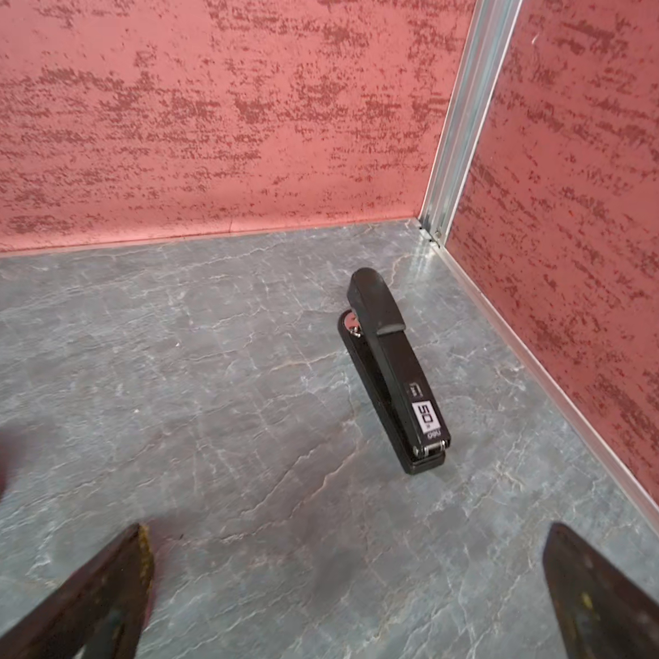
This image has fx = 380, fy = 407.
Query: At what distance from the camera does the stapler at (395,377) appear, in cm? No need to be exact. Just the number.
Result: 27
